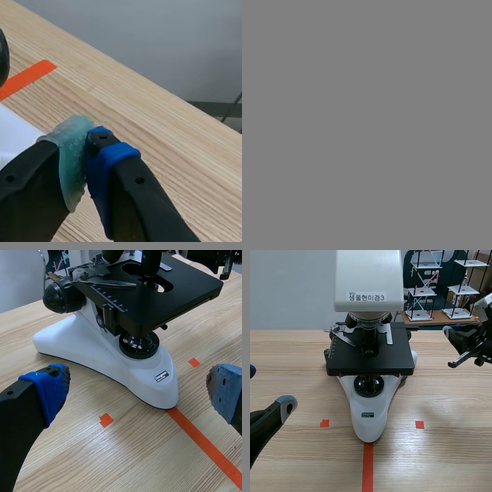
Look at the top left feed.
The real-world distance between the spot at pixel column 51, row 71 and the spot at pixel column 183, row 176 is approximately 18.9 centimeters.
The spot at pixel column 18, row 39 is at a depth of 41.9 centimeters.
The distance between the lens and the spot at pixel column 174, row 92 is 136.4 centimeters.
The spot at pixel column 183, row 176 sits 32.0 centimeters from the camera.
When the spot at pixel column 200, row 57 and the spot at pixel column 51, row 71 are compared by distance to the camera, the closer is the spot at pixel column 51, row 71.
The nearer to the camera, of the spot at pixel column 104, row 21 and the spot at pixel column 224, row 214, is the spot at pixel column 224, row 214.
